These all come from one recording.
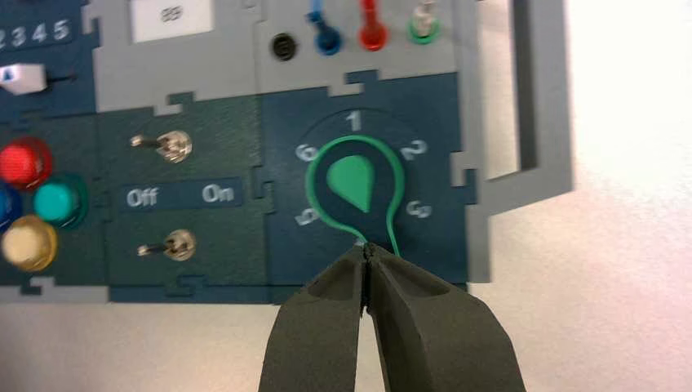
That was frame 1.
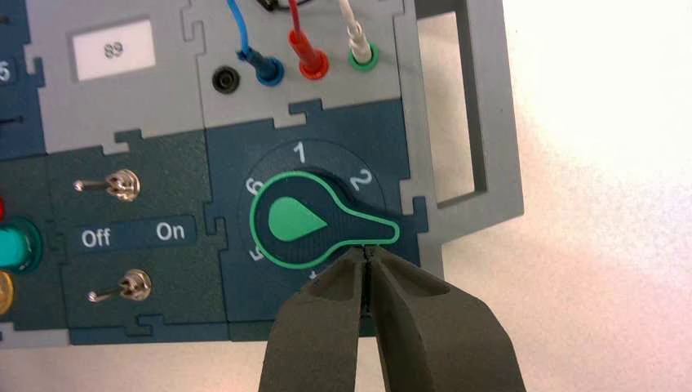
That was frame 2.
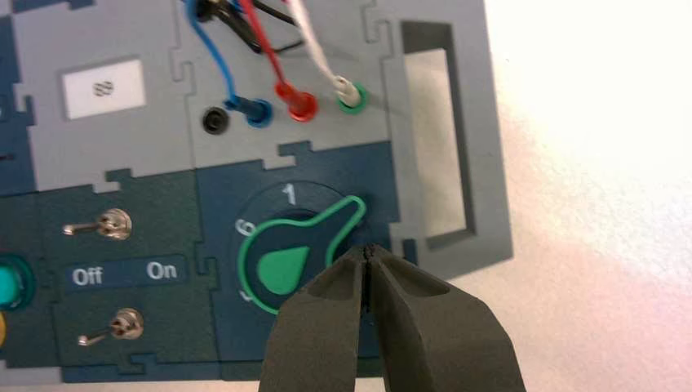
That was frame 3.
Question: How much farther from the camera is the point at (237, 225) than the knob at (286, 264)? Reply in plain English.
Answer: My estimate is 1.0 inches.

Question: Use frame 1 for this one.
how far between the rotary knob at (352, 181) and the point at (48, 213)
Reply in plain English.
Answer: It's about 6.9 inches.

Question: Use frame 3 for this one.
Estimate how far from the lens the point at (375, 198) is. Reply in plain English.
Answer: It's 6.2 inches away.

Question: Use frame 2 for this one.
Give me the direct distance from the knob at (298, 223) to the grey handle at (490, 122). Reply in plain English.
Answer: Close to 3.7 inches.

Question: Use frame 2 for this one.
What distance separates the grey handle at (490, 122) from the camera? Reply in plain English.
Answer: I'd estimate 5.9 inches.

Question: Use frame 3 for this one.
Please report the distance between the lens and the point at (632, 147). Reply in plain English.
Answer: 8.5 inches, roughly.

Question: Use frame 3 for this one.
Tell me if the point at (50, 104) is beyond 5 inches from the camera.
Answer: Yes.

